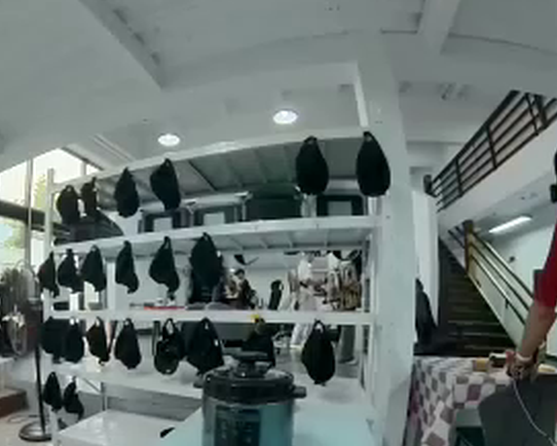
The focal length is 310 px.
> Estimate how far from the lens the spot at (471, 270) is.
5.13 metres.
> which is deeper the spot at (276, 204) or the spot at (5, 280)
That would be the spot at (5, 280).
> Can you measure the spot at (276, 204) to the spot at (5, 280)?
roughly 4.82 metres
